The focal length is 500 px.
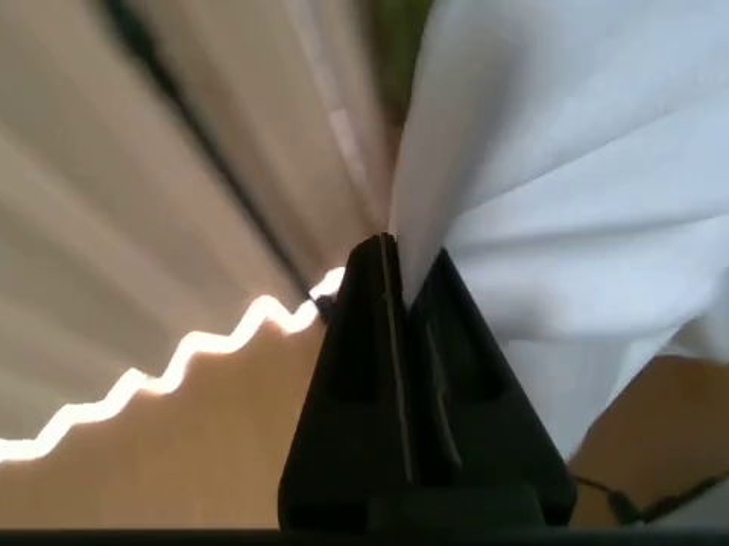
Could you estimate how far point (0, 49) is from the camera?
0.575m

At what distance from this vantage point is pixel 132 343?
108.0 cm

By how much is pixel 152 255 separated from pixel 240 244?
0.538ft

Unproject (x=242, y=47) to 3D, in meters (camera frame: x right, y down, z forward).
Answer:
(-0.169, -0.311, 0.671)

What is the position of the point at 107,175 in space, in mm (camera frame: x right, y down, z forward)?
(-401, -153, 754)

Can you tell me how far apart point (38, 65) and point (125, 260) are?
377 mm

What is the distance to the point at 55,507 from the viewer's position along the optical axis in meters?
1.068

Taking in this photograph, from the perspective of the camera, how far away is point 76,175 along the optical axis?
733 millimetres

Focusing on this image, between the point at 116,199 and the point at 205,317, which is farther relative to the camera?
the point at 205,317

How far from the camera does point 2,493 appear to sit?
112.1 centimetres

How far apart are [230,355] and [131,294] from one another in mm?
284

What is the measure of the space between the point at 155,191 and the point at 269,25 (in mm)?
338

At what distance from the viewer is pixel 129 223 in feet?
2.750

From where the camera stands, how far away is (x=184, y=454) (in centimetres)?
105.8

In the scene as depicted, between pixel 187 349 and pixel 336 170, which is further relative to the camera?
pixel 187 349

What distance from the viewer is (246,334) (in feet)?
3.847

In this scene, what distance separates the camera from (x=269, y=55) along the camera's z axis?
688 mm

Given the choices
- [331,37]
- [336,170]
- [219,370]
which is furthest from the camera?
[219,370]

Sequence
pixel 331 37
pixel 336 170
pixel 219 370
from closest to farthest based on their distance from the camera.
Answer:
1. pixel 331 37
2. pixel 336 170
3. pixel 219 370

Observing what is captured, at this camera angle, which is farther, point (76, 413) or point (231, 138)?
point (76, 413)

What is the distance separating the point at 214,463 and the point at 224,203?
554mm

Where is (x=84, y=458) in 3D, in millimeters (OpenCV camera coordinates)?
(-646, 429, 1109)

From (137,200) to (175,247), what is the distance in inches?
5.23
